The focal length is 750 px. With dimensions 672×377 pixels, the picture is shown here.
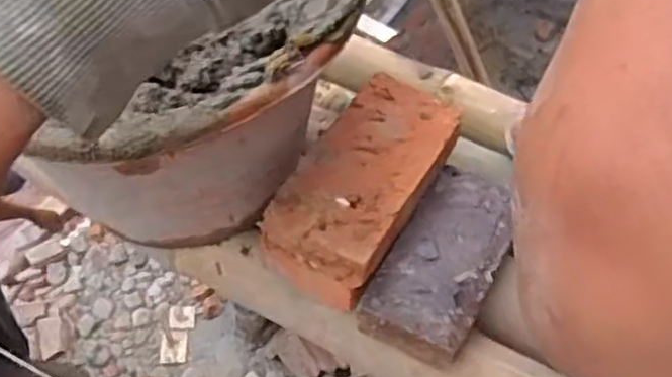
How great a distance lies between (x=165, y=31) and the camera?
0.256 m

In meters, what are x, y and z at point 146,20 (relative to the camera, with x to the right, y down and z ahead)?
(-0.062, -0.055, 0.248)

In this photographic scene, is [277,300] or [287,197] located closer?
[287,197]

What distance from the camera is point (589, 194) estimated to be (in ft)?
0.514

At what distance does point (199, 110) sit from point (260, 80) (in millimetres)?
38

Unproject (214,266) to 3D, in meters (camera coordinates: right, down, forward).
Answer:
(-0.095, 0.061, 0.595)

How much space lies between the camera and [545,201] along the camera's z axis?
170 mm

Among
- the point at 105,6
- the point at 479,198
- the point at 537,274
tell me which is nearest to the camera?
the point at 537,274

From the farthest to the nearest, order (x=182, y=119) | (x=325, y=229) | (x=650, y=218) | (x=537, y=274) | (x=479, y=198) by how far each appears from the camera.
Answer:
(x=479, y=198), (x=325, y=229), (x=182, y=119), (x=537, y=274), (x=650, y=218)

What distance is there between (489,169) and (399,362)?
22.1 centimetres

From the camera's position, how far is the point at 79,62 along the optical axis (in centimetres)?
23.8

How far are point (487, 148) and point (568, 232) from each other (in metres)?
0.551

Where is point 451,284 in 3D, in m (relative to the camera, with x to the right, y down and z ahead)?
(0.082, 0.068, 0.536)

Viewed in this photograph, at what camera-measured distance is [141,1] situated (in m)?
0.242

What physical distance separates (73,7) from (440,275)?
0.365m

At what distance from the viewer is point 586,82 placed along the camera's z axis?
6.46 inches

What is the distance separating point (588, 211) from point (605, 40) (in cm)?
3.8

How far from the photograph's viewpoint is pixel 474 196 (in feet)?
1.906

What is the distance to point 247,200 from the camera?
0.557m

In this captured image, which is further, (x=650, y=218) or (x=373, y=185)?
(x=373, y=185)

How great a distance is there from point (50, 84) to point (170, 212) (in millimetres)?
304

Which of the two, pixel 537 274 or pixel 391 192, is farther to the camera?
pixel 391 192

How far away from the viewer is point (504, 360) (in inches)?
21.39
